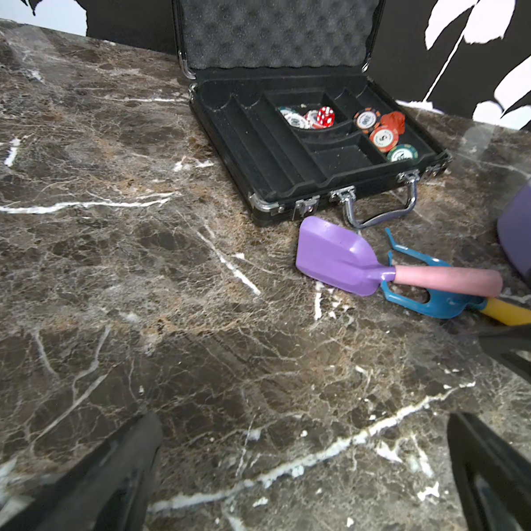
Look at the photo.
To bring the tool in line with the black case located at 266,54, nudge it left.
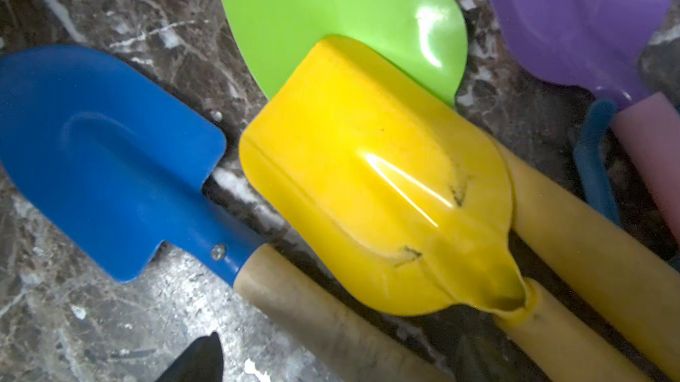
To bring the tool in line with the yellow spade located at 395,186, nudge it right.
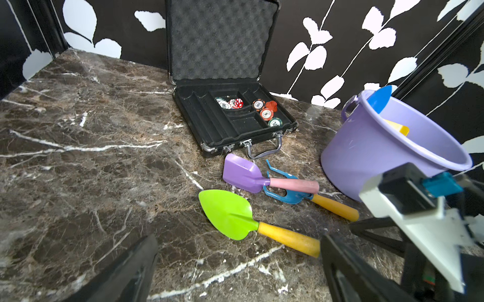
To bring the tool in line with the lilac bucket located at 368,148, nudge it right.
